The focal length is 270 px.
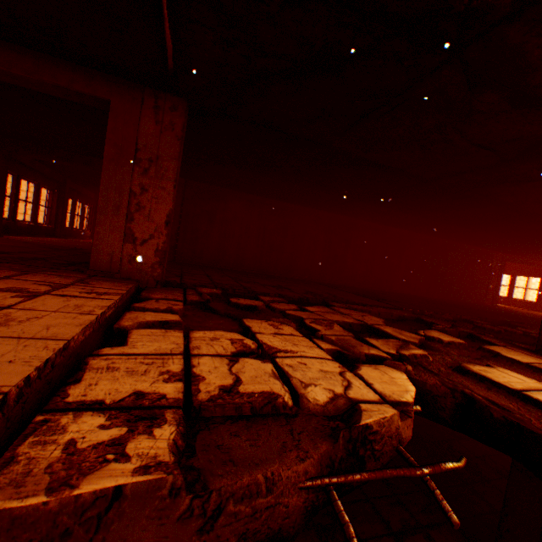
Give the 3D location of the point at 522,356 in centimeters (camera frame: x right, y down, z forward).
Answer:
(287, 98, 309)

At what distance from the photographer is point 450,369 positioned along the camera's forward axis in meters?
2.43

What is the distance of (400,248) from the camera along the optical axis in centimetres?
1145

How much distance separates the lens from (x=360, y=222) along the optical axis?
1073 centimetres

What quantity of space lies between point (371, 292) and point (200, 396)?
28.2 ft

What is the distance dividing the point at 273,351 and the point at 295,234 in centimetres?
819

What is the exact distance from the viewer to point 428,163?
15.8 ft

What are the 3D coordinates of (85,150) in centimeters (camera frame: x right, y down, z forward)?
(-493, -320, 719)

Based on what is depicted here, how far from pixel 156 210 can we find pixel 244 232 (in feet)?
18.1

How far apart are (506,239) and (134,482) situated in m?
13.0

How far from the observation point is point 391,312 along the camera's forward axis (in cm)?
503

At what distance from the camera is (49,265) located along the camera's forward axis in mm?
3922

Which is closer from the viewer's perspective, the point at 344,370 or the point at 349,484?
the point at 349,484

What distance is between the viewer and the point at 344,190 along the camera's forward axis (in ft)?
23.1

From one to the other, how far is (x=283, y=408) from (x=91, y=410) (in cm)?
84

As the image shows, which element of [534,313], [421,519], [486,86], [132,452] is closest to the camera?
[132,452]

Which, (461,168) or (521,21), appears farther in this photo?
(461,168)

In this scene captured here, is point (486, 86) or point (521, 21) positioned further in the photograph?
point (486, 86)

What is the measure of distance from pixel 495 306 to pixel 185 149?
15.0 metres

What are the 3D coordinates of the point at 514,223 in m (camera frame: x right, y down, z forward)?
(6.90, -1.33, 7.68)

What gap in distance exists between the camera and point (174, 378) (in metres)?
1.41

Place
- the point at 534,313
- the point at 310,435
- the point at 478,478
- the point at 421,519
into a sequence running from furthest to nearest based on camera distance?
1. the point at 534,313
2. the point at 478,478
3. the point at 421,519
4. the point at 310,435

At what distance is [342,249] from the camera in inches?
418
